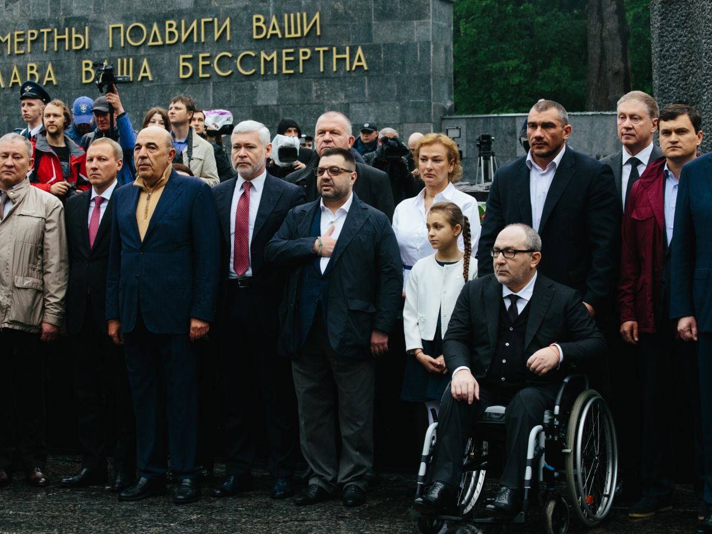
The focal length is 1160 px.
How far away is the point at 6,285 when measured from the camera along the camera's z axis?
24.7 ft

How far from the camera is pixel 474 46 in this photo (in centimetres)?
3276

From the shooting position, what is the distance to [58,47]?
19221 millimetres

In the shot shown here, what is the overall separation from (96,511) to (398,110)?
1183 cm

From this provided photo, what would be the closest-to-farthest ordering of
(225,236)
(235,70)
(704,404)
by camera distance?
(704,404)
(225,236)
(235,70)

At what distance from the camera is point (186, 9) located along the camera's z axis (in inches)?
730

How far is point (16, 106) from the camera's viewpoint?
19378mm

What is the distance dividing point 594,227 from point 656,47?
281cm

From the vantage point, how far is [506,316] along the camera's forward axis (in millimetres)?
6194

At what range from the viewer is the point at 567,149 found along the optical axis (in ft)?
21.6

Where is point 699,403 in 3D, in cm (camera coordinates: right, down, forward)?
(185, 73, 625)

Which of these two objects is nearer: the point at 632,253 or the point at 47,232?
the point at 632,253

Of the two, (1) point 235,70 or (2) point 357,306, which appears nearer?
(2) point 357,306

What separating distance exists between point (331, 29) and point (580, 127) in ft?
14.7

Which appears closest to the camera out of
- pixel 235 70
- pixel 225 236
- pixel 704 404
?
pixel 704 404

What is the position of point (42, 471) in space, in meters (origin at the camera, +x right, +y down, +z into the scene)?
(-2.07, 1.35, 7.68)

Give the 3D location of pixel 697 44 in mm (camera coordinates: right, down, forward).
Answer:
(2502, -1626, 8462)

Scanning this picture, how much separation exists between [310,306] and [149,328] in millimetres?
978

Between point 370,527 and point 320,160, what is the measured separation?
87.8 inches

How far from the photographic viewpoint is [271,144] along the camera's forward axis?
8.15m

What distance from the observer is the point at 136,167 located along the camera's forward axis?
24.0 feet

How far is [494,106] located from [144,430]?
26.7 meters
